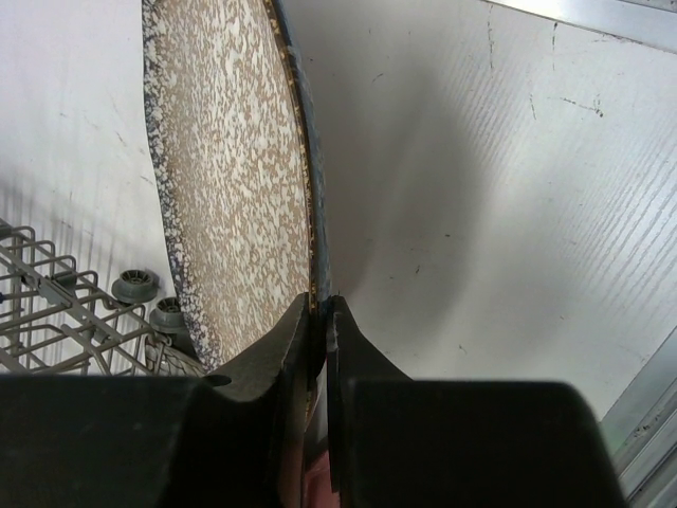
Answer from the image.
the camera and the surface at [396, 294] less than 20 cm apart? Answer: no
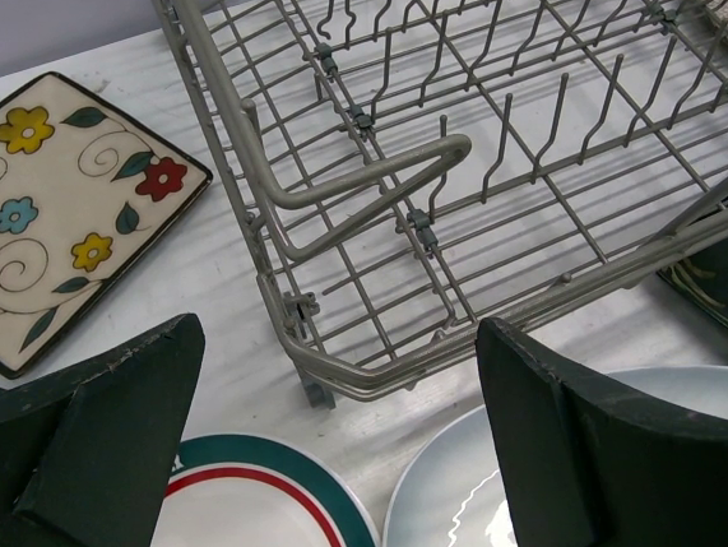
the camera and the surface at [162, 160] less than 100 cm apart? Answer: yes
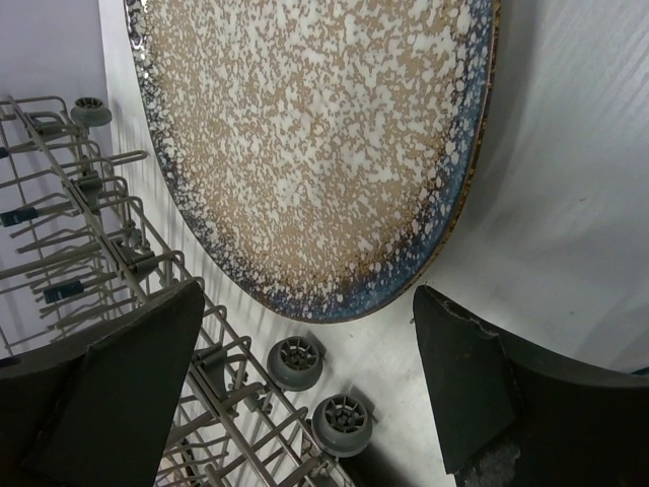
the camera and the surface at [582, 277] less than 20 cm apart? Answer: yes
